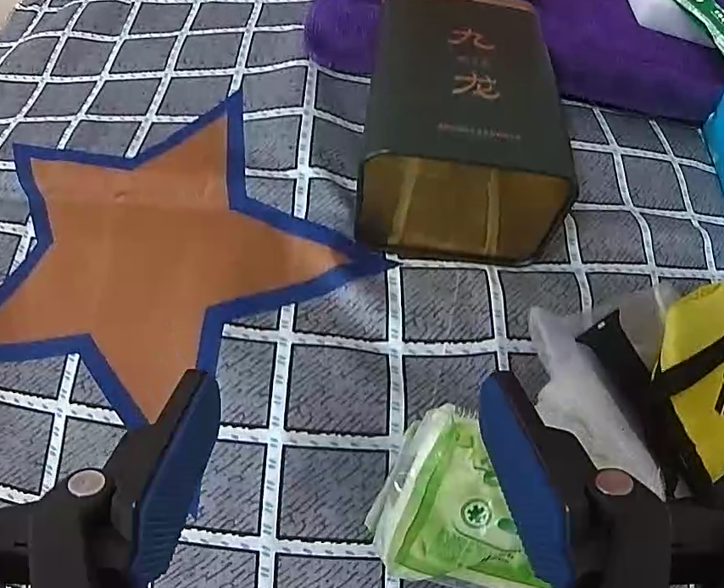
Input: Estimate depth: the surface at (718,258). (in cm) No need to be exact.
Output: around 23 centimeters
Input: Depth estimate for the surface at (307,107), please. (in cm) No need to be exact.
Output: around 25 centimeters
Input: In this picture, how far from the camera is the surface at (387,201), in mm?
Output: around 193 millimeters
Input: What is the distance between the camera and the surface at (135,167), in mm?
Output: around 228 millimeters
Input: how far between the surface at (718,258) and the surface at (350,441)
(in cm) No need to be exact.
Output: around 21 centimeters
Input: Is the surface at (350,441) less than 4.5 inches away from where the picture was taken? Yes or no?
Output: no
